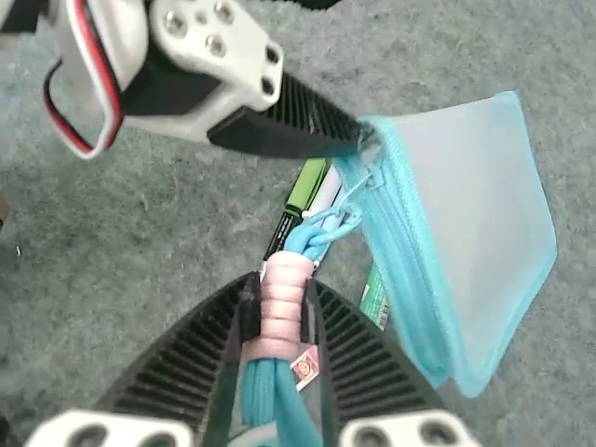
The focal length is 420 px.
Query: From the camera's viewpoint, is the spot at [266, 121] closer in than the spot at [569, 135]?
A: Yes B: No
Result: A
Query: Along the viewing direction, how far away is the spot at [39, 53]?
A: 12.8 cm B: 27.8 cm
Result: B
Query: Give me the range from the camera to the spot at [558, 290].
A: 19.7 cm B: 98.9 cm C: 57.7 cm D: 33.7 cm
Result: D
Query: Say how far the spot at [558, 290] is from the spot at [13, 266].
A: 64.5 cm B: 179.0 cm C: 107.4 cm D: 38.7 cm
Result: D
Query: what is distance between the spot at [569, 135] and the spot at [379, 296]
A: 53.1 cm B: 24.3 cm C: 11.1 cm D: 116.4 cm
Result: B
